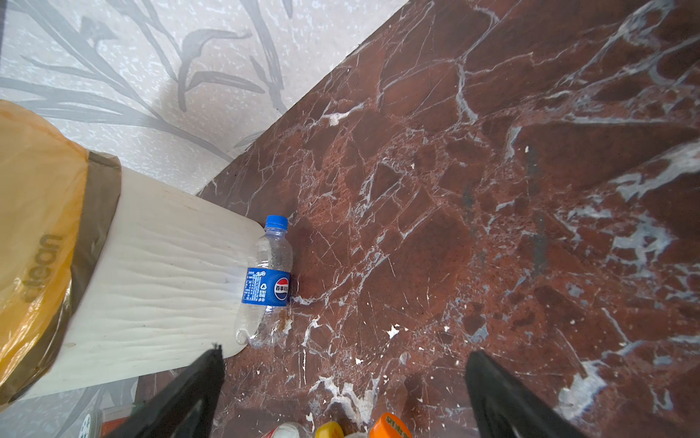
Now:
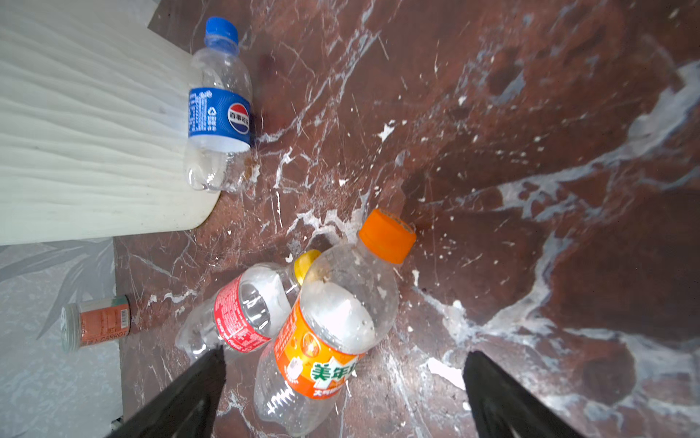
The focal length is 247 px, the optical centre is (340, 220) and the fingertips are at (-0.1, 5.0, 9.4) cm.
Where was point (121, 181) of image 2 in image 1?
[187, 337]
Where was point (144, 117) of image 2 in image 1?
[213, 289]
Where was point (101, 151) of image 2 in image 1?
[181, 319]
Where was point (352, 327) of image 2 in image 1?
out of view
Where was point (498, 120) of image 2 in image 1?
[472, 354]
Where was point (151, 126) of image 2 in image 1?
[217, 295]
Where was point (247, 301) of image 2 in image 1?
out of view
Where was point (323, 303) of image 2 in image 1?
out of view
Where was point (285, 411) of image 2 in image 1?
out of view
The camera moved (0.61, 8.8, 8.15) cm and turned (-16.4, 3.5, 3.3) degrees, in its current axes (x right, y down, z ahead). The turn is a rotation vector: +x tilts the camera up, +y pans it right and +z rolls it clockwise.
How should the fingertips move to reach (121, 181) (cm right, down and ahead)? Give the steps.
Match in image 1: (187, 337)
Lens distortion: small, but non-square pixels can throw off triangulation
Depth by eye ≈ 22.4 cm
Right of the camera = (x − centre x) × depth ÷ focal length = (121 − 340) × 22.4 ÷ 247 = -19.9 cm
Down from the camera = (y − centre y) × depth ÷ focal length = (181 − 220) × 22.4 ÷ 247 = -3.5 cm
Offset = (right, down, depth) − fingertips = (-19.9, -3.5, 22.4) − (-0.1, 5.0, 9.4) = (-19.8, -8.5, 13.0) cm
Between the fingers? no
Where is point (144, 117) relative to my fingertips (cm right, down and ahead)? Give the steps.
Match in image 1: (213, 289)
Lens distortion: small, but non-square pixels can throw off triangulation
Depth by eye ≈ 22.4 cm
Right of the camera ≈ -17.8 cm
Down from the camera ≈ -8.8 cm
Offset = (right, down, depth) − fingertips = (-17.8, -8.8, 22.4) − (-0.1, 5.0, 9.4) = (-17.7, -13.8, 13.0) cm
Between the fingers? no
